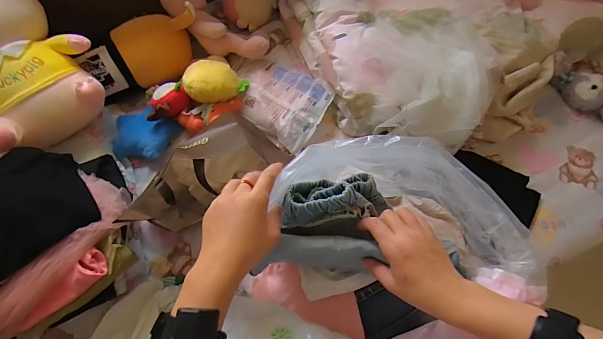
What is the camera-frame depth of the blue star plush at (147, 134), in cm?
95.0
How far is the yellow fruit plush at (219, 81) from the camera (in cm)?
94.5
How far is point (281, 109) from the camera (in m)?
0.966
